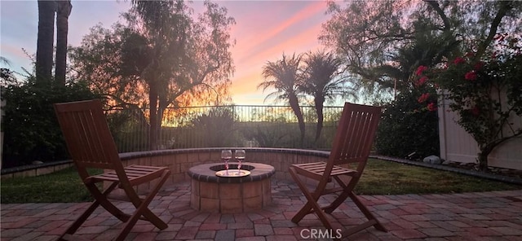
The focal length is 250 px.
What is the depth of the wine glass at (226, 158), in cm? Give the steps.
Opposite edges: (226, 149), (226, 175)
Physical size ≈ 28.7 cm
Apparent size = 175 - 149 = 26 px
Depth = focal length × physical size / apparent size = 250 × 28.7 / 26 = 276.0 cm
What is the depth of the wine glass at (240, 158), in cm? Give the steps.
Opposite edges: (239, 149), (239, 174)
Physical size ≈ 28.9 cm
Apparent size = 174 - 149 = 25 px
Depth = focal length × physical size / apparent size = 250 × 28.9 / 25 = 289.0 cm
